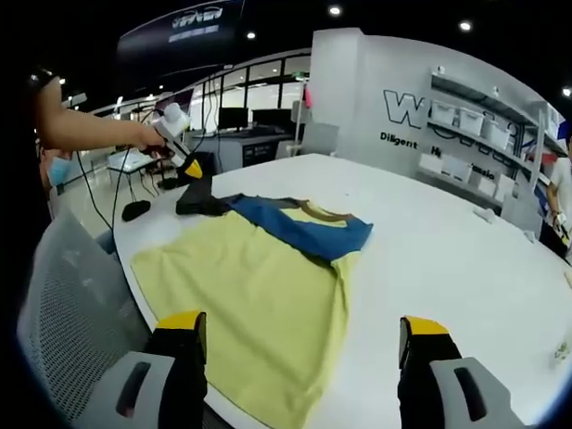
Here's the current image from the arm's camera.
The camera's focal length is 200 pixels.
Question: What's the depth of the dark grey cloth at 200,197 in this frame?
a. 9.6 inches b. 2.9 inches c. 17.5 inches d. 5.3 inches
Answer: c

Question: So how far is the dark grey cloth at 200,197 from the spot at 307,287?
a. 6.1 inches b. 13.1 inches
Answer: b

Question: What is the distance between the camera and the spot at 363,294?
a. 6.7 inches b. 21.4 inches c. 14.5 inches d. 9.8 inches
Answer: d

